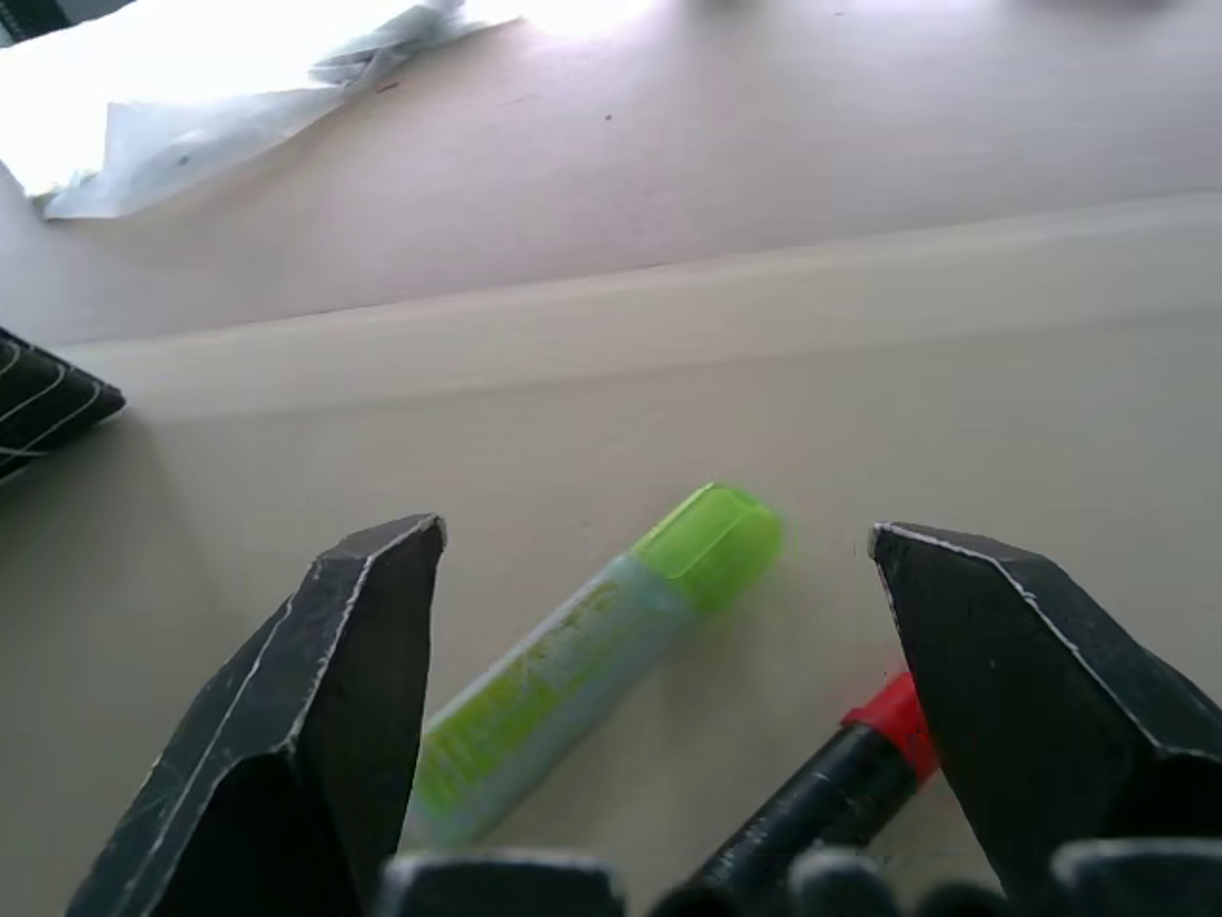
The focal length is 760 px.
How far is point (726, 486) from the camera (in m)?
0.174
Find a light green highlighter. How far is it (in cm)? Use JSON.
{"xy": [499, 736], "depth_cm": 15.0}
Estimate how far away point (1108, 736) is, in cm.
6.1
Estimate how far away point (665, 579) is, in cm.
16.4
